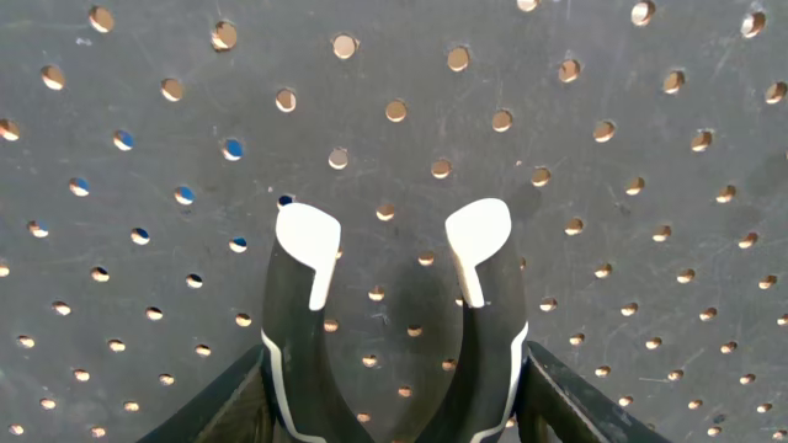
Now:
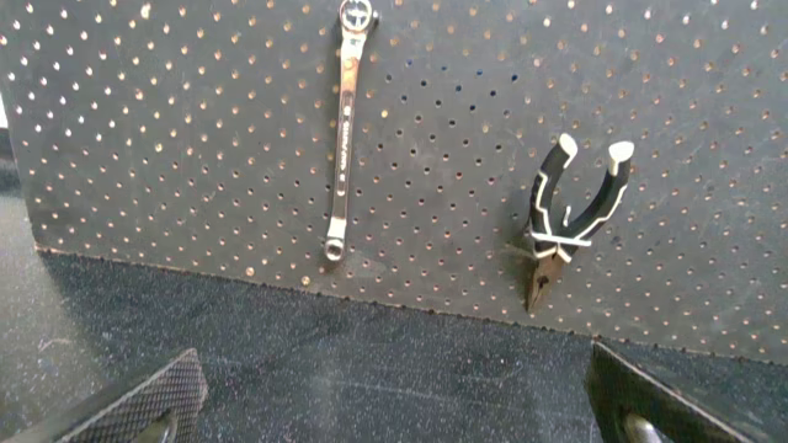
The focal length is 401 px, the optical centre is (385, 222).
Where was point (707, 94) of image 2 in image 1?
[718, 257]
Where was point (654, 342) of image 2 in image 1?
out of view
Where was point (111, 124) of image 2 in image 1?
out of view
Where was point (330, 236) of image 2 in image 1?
out of view
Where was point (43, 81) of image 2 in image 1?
out of view
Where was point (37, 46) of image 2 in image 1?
out of view
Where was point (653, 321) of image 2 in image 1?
out of view
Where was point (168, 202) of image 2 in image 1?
out of view
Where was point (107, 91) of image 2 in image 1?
out of view
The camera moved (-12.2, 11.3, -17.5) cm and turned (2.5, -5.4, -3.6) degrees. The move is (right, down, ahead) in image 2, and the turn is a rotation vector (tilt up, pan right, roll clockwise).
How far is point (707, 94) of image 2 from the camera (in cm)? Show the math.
Match in image 1: (718, 257)
Lens distortion: small
Corrected for the turn = (718, 257) rotated by (-2.5, 5.4, 3.6) degrees = (786, 303)
Disparity in y = 303 - 94 = 209 px
Pixels from centre = 303 - 222 = 81 px
Depth = (focal length · move down - pixels from centre · move ahead) / disparity = (401 · 11.3 - 81 · (-17.5)) / 209 = (4531.3 - (-1417.5)) / 209 = 5948.8 / 209 = 28.5 cm
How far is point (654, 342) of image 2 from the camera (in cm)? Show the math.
Match in image 1: out of view, so can't triangulate
Depth by eye ≈ 36.0 cm
